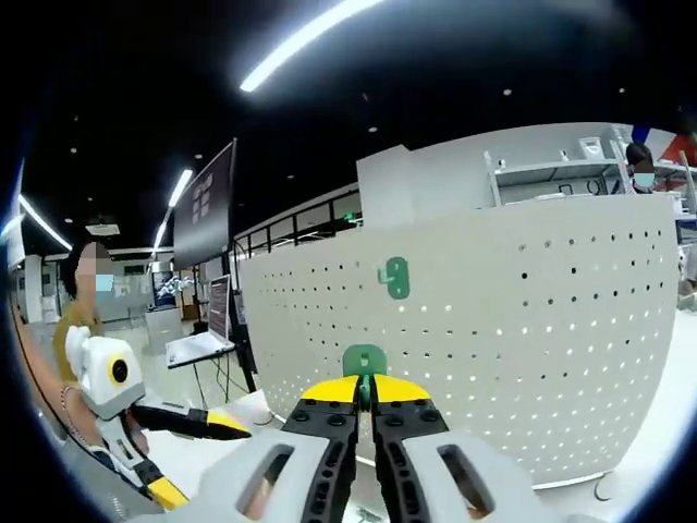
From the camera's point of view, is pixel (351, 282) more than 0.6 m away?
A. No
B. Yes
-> A.
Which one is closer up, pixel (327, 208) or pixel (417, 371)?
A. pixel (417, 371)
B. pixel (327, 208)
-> A.
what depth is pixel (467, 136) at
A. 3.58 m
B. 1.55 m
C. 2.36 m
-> C.
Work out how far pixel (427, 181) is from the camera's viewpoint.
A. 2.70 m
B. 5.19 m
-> A.
